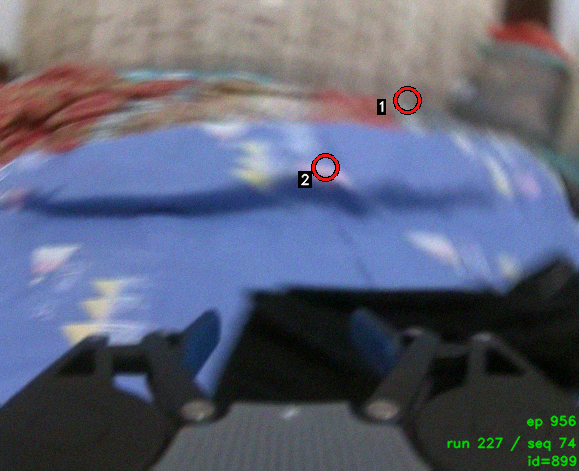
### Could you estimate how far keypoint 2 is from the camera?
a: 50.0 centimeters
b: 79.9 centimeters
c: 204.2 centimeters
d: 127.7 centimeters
a

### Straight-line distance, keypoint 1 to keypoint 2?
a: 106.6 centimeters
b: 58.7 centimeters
a

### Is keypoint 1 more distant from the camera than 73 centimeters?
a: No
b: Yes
b

